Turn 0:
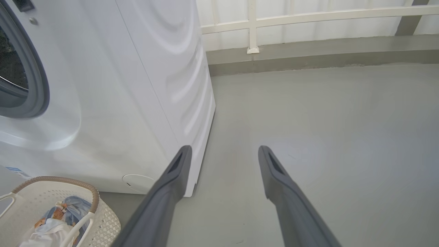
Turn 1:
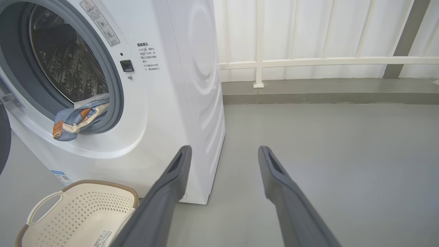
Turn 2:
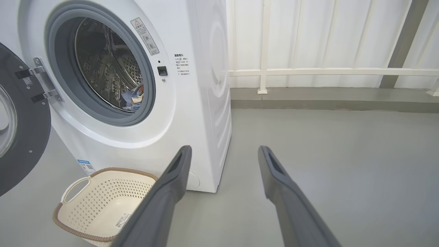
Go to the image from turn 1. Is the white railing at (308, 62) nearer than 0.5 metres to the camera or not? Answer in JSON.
{"estimate": false}
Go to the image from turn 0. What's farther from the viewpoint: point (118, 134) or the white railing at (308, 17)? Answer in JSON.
{"estimate": "white railing at (308, 17)"}
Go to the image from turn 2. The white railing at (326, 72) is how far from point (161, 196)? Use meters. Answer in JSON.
{"estimate_m": 1.323}
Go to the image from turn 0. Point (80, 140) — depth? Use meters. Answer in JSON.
{"estimate_m": 0.317}
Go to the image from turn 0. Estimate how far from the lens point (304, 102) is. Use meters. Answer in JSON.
{"estimate_m": 0.680}
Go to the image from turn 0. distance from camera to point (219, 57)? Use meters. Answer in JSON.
{"estimate_m": 1.014}
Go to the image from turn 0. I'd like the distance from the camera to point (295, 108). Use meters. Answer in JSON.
{"estimate_m": 0.660}
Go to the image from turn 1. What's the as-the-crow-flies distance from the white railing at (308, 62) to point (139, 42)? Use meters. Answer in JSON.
{"estimate_m": 1.041}
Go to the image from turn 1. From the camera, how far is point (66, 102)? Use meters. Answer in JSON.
{"estimate_m": 0.503}
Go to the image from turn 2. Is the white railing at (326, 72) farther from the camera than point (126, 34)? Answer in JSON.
{"estimate": true}
